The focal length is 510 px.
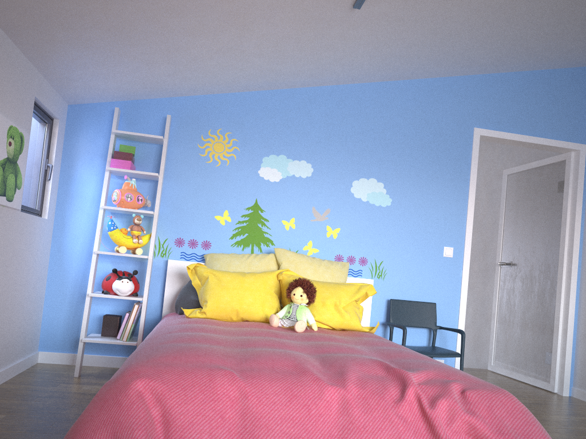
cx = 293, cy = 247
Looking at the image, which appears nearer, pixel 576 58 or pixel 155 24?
pixel 155 24

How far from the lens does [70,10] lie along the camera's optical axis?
2.38 meters

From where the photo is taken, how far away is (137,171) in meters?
3.48

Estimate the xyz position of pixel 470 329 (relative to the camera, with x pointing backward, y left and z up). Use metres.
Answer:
(-5.93, -2.08, -0.96)

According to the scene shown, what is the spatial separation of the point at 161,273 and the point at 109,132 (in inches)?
43.0

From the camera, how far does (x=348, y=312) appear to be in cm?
319

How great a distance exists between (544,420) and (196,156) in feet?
9.89

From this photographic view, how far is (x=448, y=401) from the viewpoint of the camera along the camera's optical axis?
178 cm

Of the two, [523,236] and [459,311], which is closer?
[459,311]

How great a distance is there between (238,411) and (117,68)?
2366 millimetres

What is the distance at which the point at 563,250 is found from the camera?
14.2 feet

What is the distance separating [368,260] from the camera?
3.97 m

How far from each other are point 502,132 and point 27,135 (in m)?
3.51

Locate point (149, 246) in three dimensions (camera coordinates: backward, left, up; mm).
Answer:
(-3703, 1047, 9)

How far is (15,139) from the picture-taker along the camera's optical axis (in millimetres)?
2732

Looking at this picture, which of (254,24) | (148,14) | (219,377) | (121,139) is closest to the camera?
(219,377)

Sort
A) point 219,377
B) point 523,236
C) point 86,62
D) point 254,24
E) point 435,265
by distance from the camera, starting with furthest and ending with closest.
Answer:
point 523,236 → point 435,265 → point 86,62 → point 254,24 → point 219,377

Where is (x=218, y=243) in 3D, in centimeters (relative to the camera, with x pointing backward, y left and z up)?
(-379, 55, 3)

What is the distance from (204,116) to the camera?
3.80 metres

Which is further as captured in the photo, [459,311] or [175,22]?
[459,311]

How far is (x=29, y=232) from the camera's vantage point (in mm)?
3140

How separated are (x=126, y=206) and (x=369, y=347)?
192 centimetres

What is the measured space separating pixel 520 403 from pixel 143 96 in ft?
10.2
